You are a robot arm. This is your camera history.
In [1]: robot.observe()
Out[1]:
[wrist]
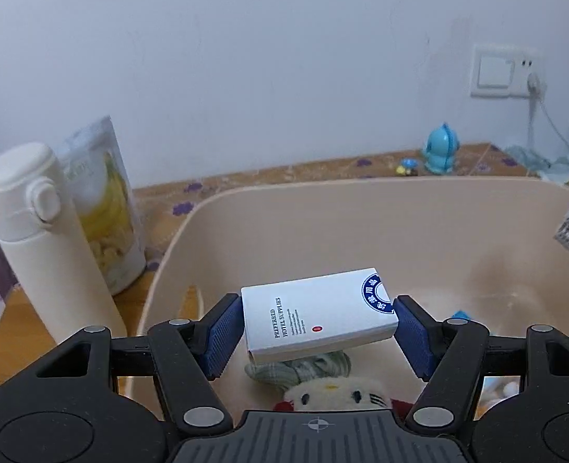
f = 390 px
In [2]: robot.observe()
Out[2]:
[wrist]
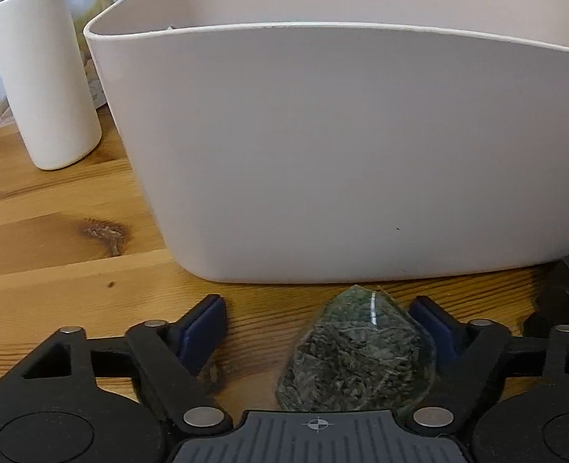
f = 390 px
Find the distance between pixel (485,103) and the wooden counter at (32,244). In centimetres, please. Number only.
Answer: 24.0
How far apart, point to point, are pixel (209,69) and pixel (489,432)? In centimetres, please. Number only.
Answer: 9.8
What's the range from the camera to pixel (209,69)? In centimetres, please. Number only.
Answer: 8.9
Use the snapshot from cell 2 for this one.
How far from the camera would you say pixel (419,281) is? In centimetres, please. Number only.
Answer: 16.7
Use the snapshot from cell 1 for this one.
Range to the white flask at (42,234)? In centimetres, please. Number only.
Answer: 21.4
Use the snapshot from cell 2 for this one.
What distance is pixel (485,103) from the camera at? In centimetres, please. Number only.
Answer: 9.0
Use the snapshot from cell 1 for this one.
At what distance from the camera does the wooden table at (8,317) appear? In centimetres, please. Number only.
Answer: 33.2
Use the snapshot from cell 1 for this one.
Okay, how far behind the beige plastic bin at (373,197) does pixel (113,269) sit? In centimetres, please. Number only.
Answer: 7.7
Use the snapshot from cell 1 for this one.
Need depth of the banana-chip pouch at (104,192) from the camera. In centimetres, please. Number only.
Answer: 33.9
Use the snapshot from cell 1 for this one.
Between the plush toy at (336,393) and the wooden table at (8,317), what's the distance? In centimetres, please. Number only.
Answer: 34.8
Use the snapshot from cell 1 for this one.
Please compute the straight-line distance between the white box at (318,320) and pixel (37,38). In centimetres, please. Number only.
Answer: 51.6
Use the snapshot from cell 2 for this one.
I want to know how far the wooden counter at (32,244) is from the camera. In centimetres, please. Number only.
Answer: 20.2
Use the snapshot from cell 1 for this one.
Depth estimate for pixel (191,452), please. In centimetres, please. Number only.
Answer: 5.4
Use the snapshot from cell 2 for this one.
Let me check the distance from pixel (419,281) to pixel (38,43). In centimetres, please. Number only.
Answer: 26.1
